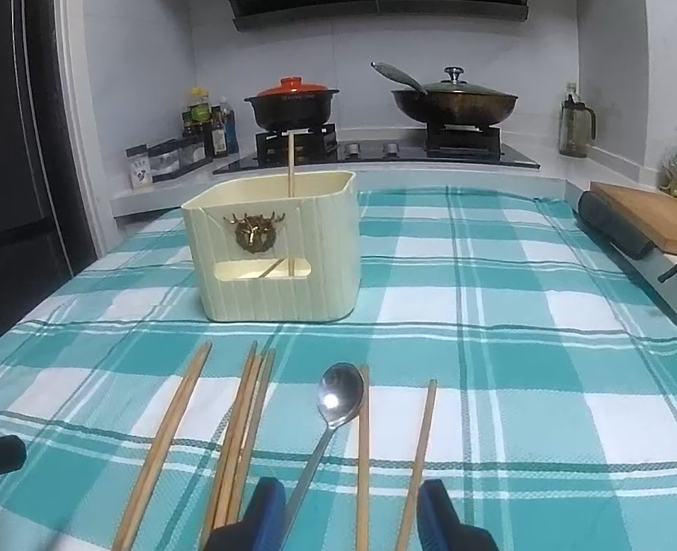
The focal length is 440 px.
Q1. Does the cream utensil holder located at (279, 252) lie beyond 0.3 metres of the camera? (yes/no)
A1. yes

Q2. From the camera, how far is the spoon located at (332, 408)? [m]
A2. Roughly 0.289 metres.

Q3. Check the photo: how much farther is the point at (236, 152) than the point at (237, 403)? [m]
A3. Estimated 1.101 metres.

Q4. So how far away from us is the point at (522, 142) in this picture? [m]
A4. 1.286 metres, roughly.

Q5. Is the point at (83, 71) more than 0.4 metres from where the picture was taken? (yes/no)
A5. yes

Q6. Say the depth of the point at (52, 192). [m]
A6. Depth: 0.901 metres.

